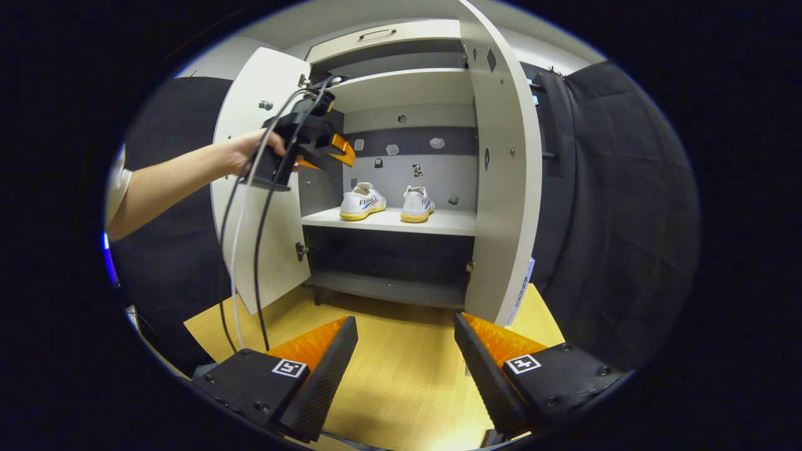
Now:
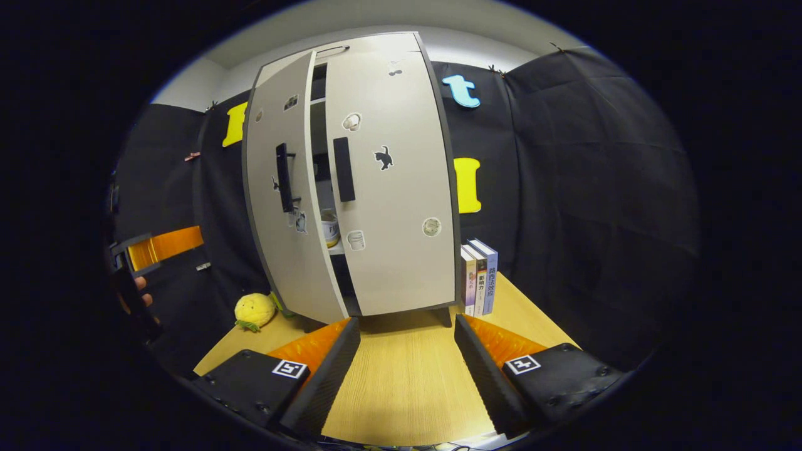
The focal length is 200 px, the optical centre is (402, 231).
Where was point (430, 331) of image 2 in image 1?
[441, 331]
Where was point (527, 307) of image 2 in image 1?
[549, 328]
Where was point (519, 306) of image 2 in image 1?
[542, 325]
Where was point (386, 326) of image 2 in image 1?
[400, 315]
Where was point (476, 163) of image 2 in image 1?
hidden
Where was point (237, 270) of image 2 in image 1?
hidden
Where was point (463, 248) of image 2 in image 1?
hidden
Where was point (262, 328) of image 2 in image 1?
hidden
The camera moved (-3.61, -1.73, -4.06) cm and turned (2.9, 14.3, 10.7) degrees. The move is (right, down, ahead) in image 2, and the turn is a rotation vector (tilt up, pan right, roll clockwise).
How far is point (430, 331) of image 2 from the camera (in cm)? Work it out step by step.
In image 1: (441, 331)
Lens distortion: too large to triangulate
Depth ≈ 52.4 cm
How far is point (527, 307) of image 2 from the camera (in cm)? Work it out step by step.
In image 1: (549, 328)
Lens distortion: too large to triangulate
Depth ≈ 52.6 cm
